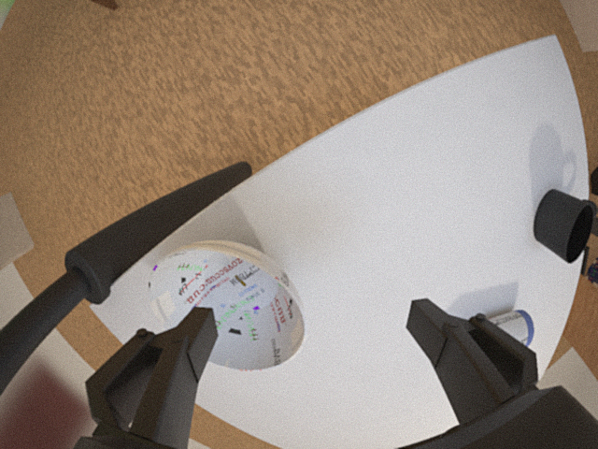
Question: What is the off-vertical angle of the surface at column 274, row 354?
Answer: 15°

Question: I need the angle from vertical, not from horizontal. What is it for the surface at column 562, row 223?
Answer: 0°

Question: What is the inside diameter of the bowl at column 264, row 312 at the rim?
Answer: 0.125 m

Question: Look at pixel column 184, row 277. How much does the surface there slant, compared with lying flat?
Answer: 58°

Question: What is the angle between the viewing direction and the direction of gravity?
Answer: 22°

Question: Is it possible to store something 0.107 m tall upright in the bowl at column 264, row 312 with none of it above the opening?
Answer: no

